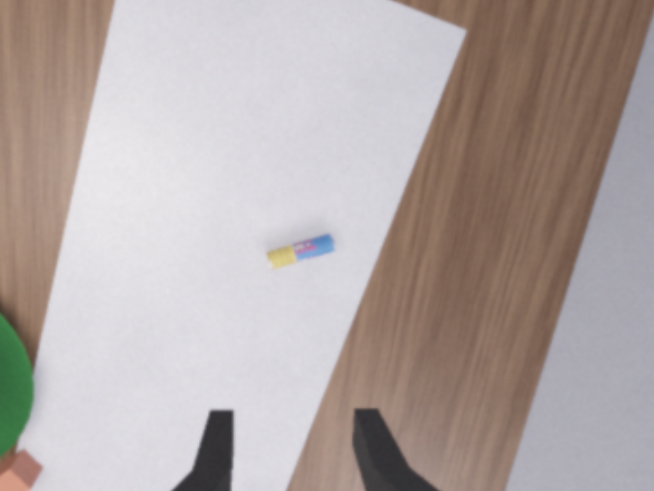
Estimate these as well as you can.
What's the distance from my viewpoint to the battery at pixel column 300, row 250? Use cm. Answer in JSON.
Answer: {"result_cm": 41.7}
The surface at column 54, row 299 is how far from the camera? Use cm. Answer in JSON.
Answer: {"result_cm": 41.0}
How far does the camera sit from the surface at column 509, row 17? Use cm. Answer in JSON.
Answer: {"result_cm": 42.2}
